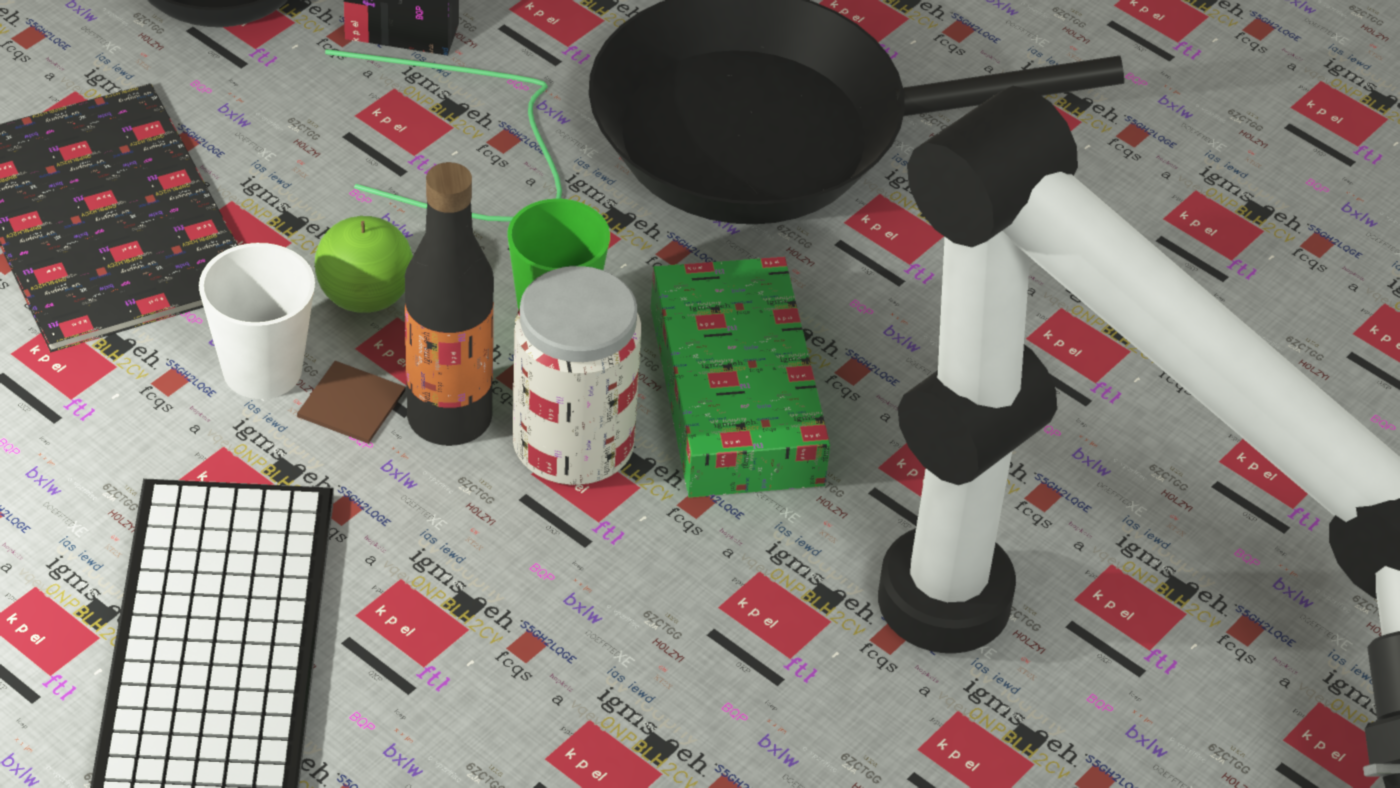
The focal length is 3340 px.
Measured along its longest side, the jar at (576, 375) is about 0.15 metres.
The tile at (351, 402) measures 0.06 metres across.
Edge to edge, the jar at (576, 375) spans 0.08 metres.
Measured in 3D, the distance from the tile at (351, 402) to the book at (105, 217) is 0.26 metres.
